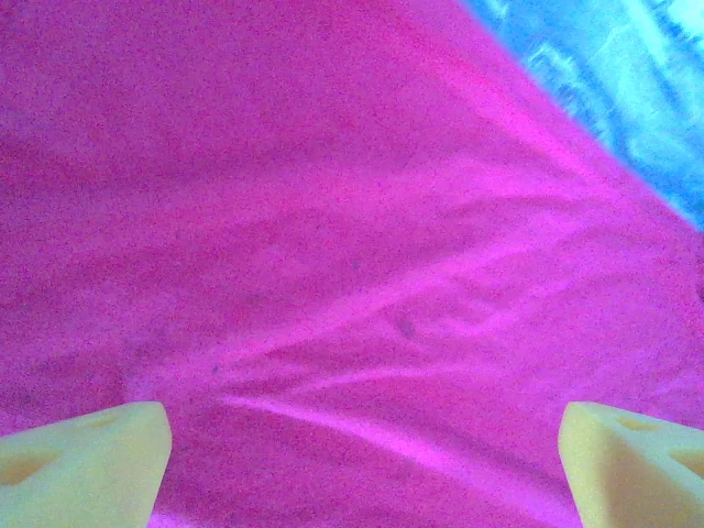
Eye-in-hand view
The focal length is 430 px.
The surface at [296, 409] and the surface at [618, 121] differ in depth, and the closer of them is the surface at [296, 409].
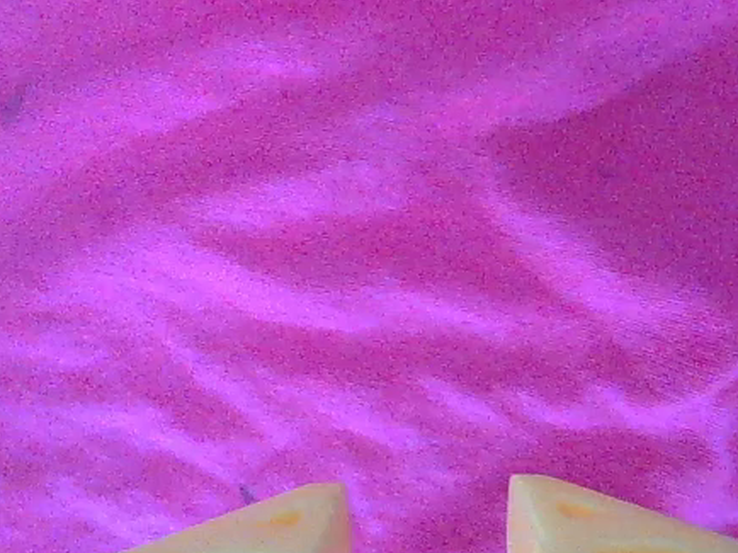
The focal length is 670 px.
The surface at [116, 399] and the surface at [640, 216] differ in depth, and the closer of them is the surface at [640, 216].
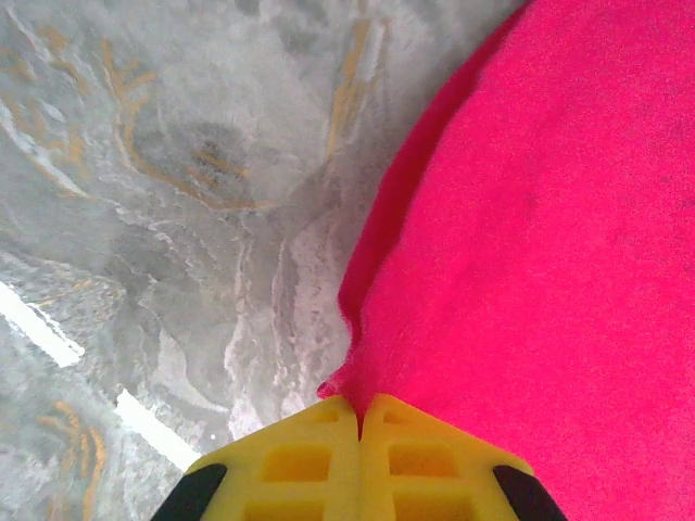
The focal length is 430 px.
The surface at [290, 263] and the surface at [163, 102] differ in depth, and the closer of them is the surface at [163, 102].
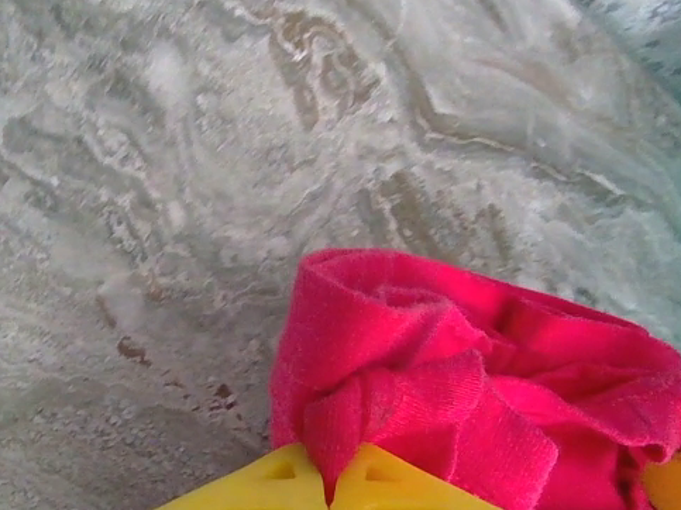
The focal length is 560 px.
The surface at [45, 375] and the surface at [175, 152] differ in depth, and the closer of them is the surface at [45, 375].
